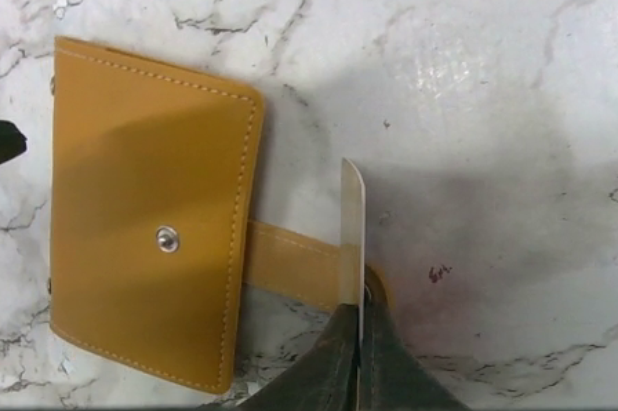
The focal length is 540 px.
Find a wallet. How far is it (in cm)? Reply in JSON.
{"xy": [156, 244], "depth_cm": 17.9}
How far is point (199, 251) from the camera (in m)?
0.174
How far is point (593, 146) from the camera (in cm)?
13.3
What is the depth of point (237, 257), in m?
0.170
